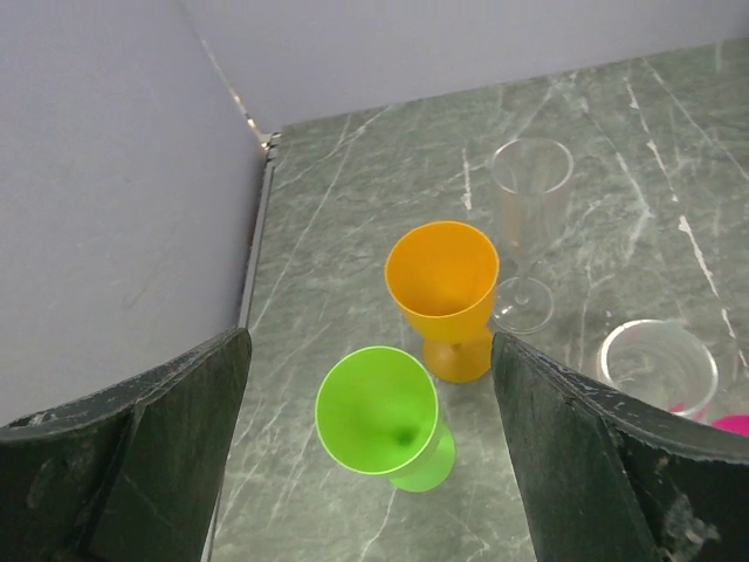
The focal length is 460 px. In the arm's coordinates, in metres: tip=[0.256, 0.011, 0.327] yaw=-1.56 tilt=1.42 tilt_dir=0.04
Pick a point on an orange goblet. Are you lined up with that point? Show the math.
Orange goblet: at (442, 266)
Where the gripper would land if lowered vertically: (435, 446)
Error right in the picture ≈ 0.012 m
Error up in the picture ≈ 0.153 m
Picture right, in the arm's axes = (cos(yaw), sin(yaw)) = (cos(-1.56), sin(-1.56)) = (0.011, -1.000)
Picture up, in the arm's axes = (-sin(yaw), cos(yaw)) = (1.000, 0.011)
Move = error right · picture right + error up · picture up = 0.012 · (0.011, -1.000) + 0.153 · (1.000, 0.011) = (0.153, -0.010) m
New position = tip + move = (0.256, 0.011) + (0.153, -0.010) = (0.409, 0.001) m
Distance to move = √(0.153² + (-0.010)²) = 0.153 m
Lined up (within 0.02 m)? 0.153 ≥ 0.02, so no
